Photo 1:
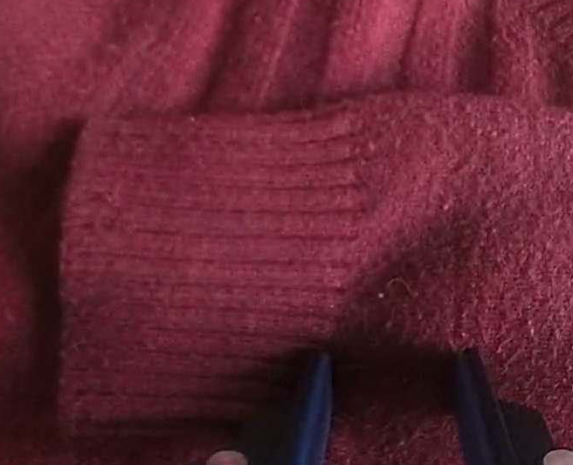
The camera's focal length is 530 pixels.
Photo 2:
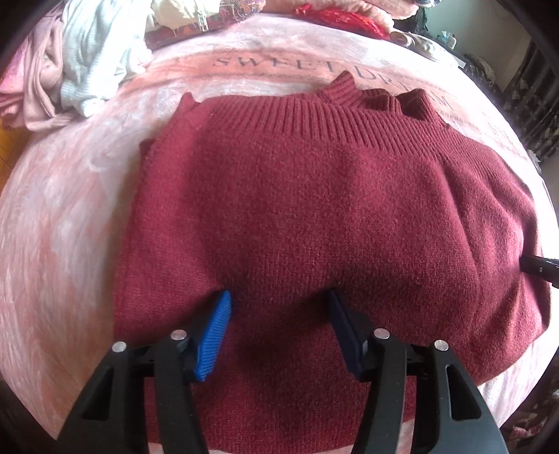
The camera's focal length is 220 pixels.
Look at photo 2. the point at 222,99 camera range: 163 mm
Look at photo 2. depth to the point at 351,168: 129 mm
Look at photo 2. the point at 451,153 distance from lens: 152 mm
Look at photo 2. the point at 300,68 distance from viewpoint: 228 mm
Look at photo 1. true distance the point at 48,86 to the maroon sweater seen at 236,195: 58 mm
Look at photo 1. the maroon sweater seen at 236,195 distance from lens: 111 mm
